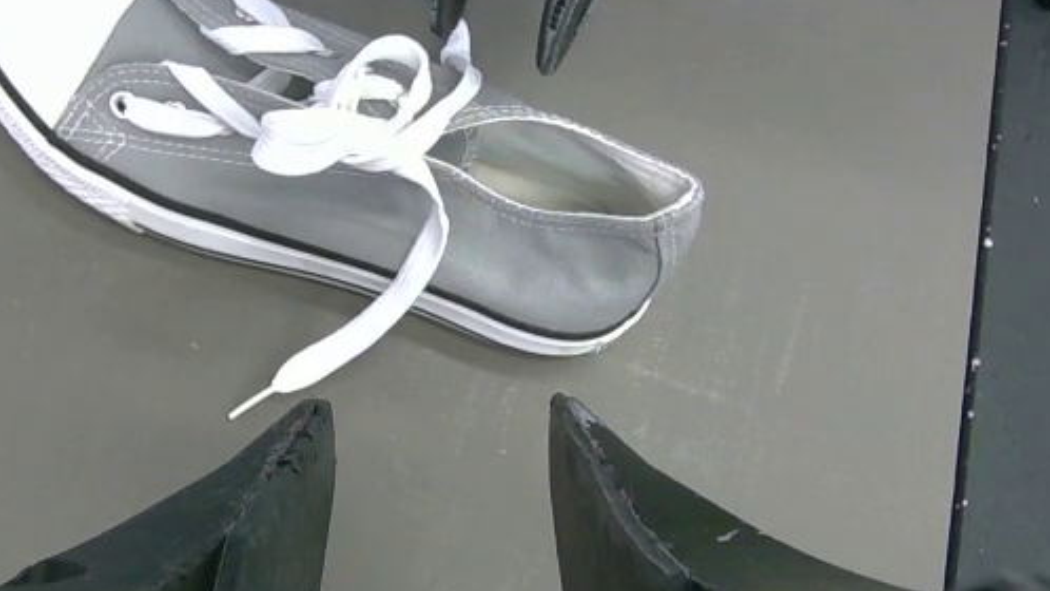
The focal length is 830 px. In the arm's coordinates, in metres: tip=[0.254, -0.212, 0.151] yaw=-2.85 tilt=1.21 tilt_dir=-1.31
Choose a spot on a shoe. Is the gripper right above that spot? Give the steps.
Shoe: pixel (237, 127)
Spot straight below the gripper: (405, 504)
Gap right in the picture ≈ -0.057 m
Gap up in the picture ≈ 0.111 m
Picture right, in the arm's axes = (cos(yaw), sin(yaw)) = (cos(-2.85), sin(-2.85)) = (-0.958, -0.287)
Picture up, in the arm's axes = (-sin(yaw), cos(yaw)) = (0.287, -0.958)
Move = gap right × picture right + gap up × picture up = -0.057 × (-0.958, -0.287) + 0.111 × (0.287, -0.958) = (0.086, -0.090) m
New position = tip + move = (0.254, -0.212) + (0.086, -0.090) = (0.340, -0.302) m
Length of the move = √(0.086² + (-0.090)²) = 0.124 m
Lined up (within 0.02 m)? 0.124 ≥ 0.02, so no
